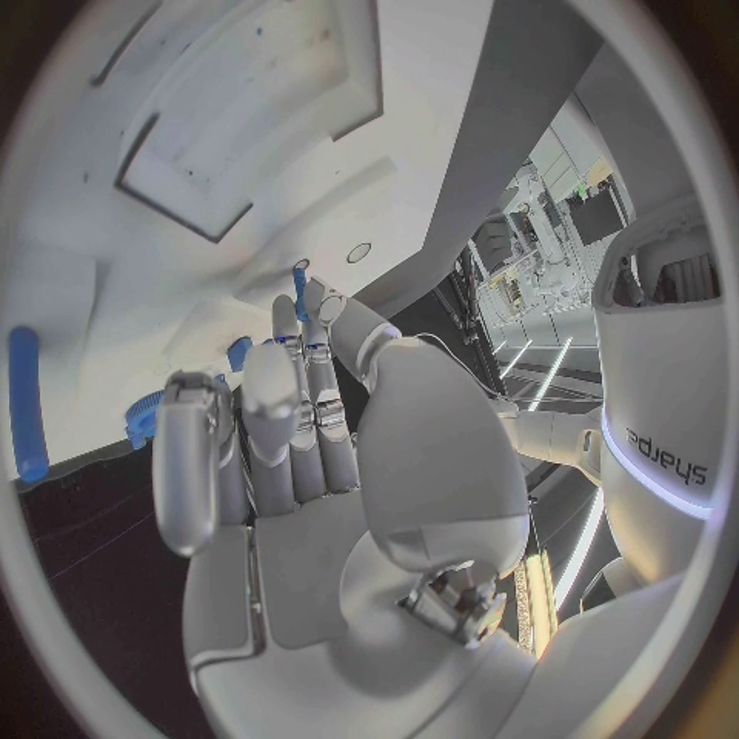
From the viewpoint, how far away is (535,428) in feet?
1.210

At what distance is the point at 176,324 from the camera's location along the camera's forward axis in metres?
0.094

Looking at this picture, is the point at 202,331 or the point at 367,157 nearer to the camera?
the point at 367,157

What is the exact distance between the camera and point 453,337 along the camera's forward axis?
70.9 cm

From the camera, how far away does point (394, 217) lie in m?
0.150

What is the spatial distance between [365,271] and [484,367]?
0.655m

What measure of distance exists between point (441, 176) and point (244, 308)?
0.166m

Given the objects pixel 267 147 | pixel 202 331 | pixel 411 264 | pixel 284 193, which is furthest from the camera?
pixel 411 264

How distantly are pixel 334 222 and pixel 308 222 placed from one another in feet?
0.065

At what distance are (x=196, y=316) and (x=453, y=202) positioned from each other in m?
0.236

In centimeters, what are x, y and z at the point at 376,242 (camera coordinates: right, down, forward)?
(1.2, -8.8, 16.9)

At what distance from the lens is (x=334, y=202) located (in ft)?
0.325

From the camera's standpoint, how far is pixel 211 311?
0.109 m

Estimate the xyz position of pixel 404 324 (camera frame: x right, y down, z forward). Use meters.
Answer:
(0.147, -0.124, 0.716)

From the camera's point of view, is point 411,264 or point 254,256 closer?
point 254,256

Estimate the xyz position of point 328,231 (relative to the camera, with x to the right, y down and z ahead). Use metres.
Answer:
(-0.021, -0.068, 0.119)

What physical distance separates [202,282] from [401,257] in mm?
216

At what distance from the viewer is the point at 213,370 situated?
6.61 inches

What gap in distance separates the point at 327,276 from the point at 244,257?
8.4 centimetres

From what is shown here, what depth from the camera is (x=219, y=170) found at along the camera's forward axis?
0.037 meters

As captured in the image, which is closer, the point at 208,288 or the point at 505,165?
the point at 208,288

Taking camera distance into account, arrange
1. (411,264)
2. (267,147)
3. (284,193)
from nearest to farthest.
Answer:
(267,147) < (284,193) < (411,264)

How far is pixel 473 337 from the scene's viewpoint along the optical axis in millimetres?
699
